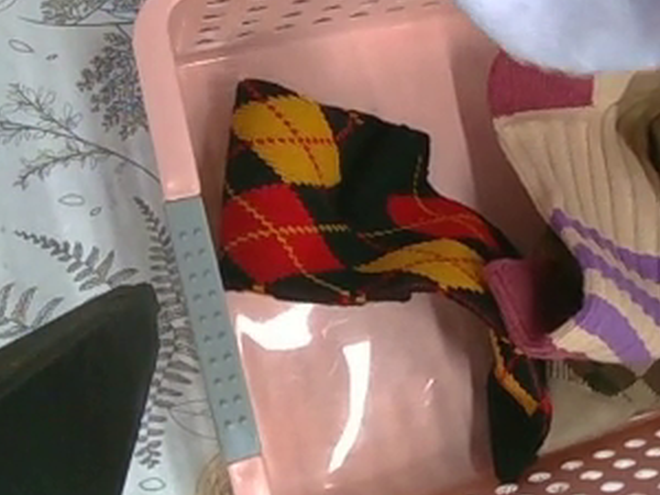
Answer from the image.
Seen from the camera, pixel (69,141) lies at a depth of 36.1 centimeters.
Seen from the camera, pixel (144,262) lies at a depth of 36.6 centimeters.
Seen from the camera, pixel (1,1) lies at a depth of 35.7 centimeters.
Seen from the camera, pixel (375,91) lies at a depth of 38.2 centimeters.
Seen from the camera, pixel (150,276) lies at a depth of 36.7 centimeters.
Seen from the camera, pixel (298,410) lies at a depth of 37.2 centimeters.
